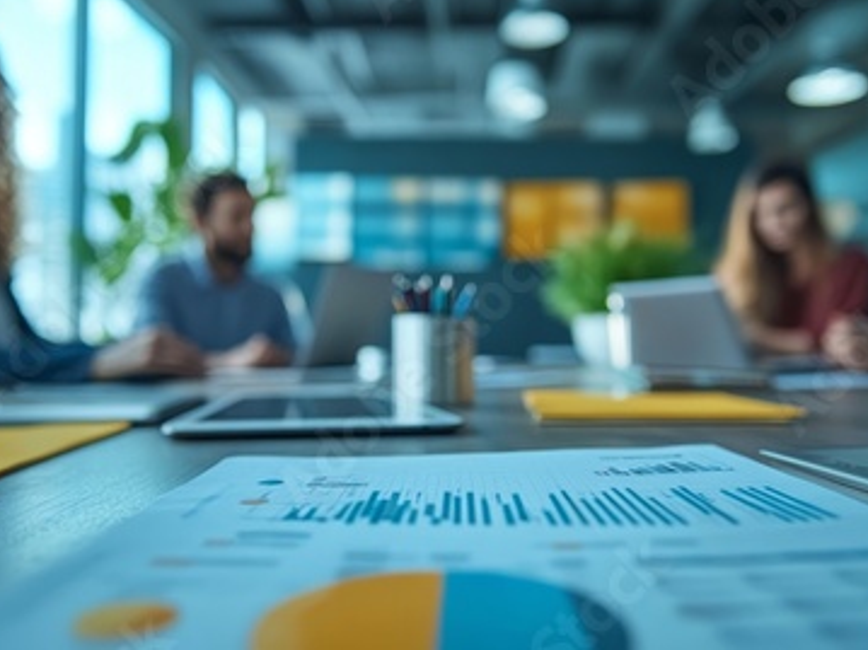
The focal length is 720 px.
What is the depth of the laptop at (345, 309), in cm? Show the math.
Opposite edges: (345, 264), (345, 365)
Real size across the view ~ 18.3 cm
Size in the image = 365 - 264 = 101 px
Depth = focal length * real size / size in the image = 720 * 18.3 / 101 = 130.5 cm
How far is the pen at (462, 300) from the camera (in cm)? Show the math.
Opposite edges: (473, 282), (455, 318)
Real size across the view ~ 4.1 cm
Size in the image = sqrt((473 - 455)**2 + (318 - 282)**2) = 40 px
Depth = focal length * real size / size in the image = 720 * 4.1 / 40 = 73.8 cm
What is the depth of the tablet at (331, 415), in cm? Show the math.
Opposite edges: (163, 424), (463, 418)
Real size across the view ~ 21.4 cm
Size in the image = sqrt((463 - 163)**2 + (424 - 418)**2) = 300 px
Depth = focal length * real size / size in the image = 720 * 21.4 / 300 = 51.4 cm
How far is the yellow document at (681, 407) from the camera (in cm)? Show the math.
Opposite edges: (523, 405), (796, 405)
Real size across the view ~ 21.3 cm
Size in the image = 796 - 523 = 273 px
Depth = focal length * real size / size in the image = 720 * 21.3 / 273 = 56.2 cm
